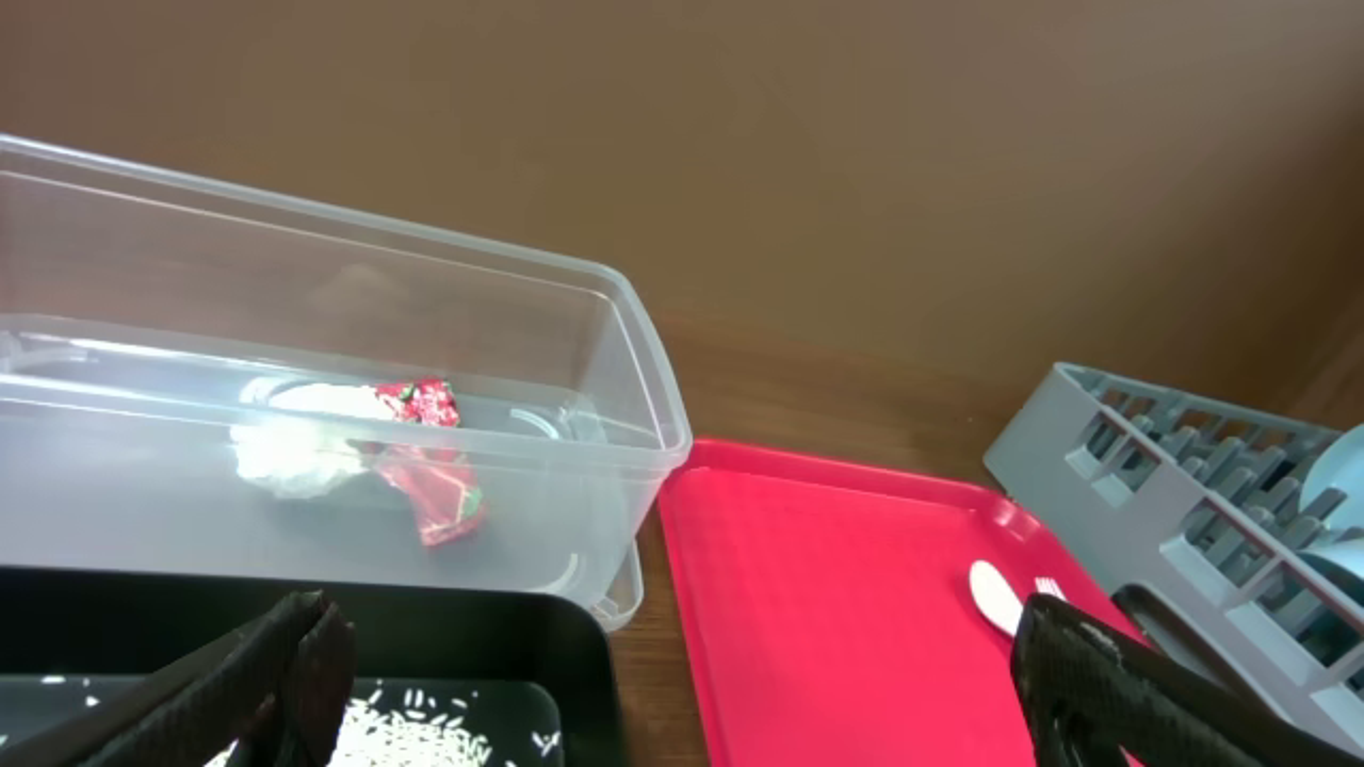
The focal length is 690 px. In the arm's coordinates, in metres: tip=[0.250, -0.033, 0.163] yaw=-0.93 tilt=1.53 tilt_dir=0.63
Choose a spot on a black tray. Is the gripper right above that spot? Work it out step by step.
Black tray: at (92, 625)
Where the gripper would land: below the image
Gap right in the image: about -0.148 m
Gap up in the image: about 0.088 m
Image right, in the arm's axes = (cos(yaw), sin(yaw)) = (cos(-0.93), sin(-0.93)) = (0.598, -0.802)
Image up, in the arm's axes = (-sin(yaw), cos(yaw)) = (0.802, 0.598)
Move = gap right * image right + gap up * image up = -0.148 * (0.598, -0.802) + 0.088 * (0.802, 0.598) = (-0.018, 0.171) m
Target = tip + move = (0.250, -0.033) + (-0.018, 0.171) = (0.232, 0.138) m
Distance to move = sqrt((-0.018)^2 + 0.171^2) = 0.172 m
Lined up (within 0.02 m)? 0.172 >= 0.02, so no
